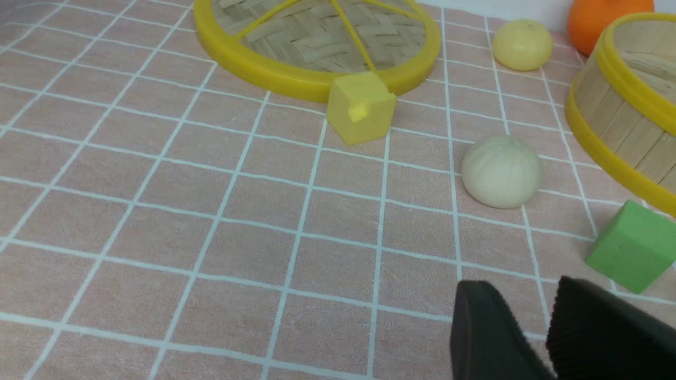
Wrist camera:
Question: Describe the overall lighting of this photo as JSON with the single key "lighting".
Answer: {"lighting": "fairly even, soft light with no harsh shadows"}

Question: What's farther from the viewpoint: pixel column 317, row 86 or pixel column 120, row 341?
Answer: pixel column 317, row 86

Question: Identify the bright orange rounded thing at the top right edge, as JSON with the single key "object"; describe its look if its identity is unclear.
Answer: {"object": "a smooth, rounded orange item, partly cut off, possibly a toy fruit or vegetable"}

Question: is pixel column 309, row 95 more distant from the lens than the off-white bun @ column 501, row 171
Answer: yes

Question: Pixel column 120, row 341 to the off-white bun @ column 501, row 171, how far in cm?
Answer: 24.6

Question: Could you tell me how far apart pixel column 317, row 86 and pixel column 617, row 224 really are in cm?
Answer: 22.7

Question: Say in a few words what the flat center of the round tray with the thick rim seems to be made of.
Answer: Woven bamboo or cane strips

